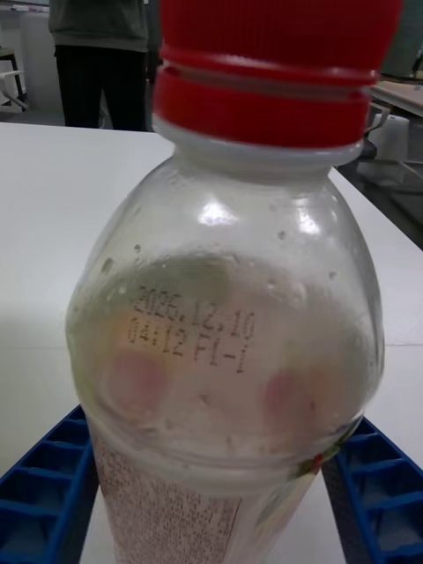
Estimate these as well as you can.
range to the point at (x=64, y=24):
1.48 m.
depth reading for the point at (x=35, y=337):
0.27 m.
closest to lens, the point at (x=21, y=329) or the point at (x=96, y=120):
The point at (x=21, y=329).
depth of the point at (x=395, y=128):
2.46 m.
the point at (x=410, y=157) z-depth:
2.52 m.
range the point at (x=35, y=337) to the point at (x=395, y=128):
2.89 m.
